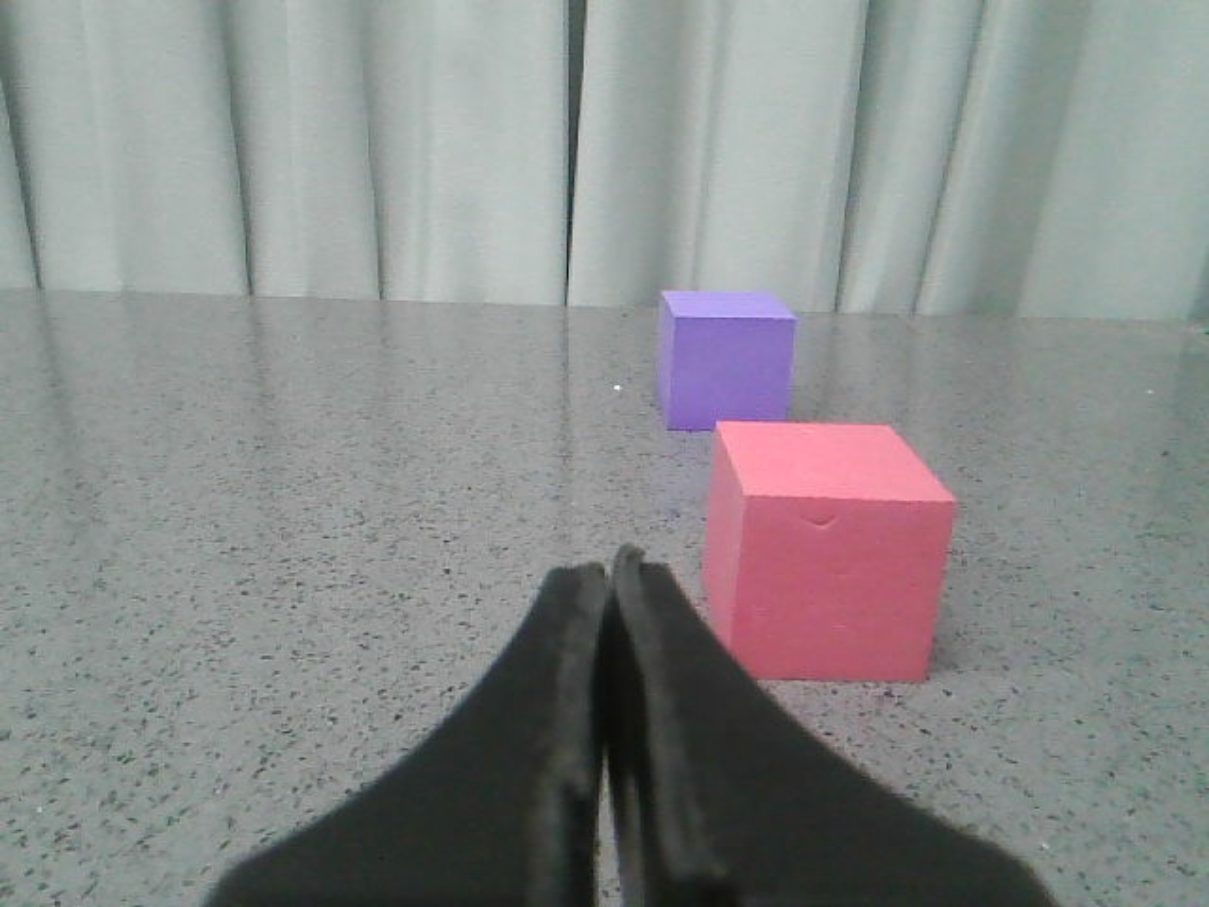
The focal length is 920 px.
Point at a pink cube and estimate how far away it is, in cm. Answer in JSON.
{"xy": [828, 528], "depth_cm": 25.9}
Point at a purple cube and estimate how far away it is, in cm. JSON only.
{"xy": [724, 341], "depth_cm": 45.4}
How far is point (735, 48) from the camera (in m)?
0.663
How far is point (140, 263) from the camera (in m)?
0.696
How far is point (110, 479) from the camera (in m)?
0.392
